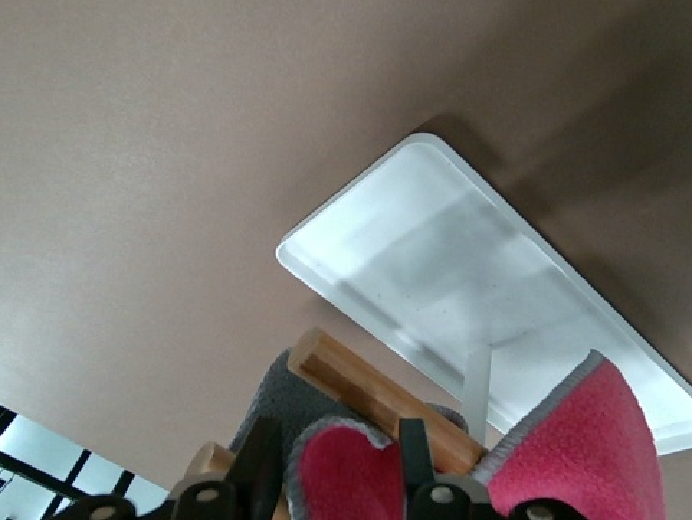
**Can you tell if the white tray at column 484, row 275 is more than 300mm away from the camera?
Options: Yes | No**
No

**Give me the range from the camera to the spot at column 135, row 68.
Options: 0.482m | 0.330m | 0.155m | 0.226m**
0.226m

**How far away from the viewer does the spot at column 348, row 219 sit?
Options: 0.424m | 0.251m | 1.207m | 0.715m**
0.251m

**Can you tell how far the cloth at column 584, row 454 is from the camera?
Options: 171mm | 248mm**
171mm

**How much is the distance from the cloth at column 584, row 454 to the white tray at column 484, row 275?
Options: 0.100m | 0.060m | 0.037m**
0.100m

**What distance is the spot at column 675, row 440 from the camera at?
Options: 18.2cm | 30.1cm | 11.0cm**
30.1cm

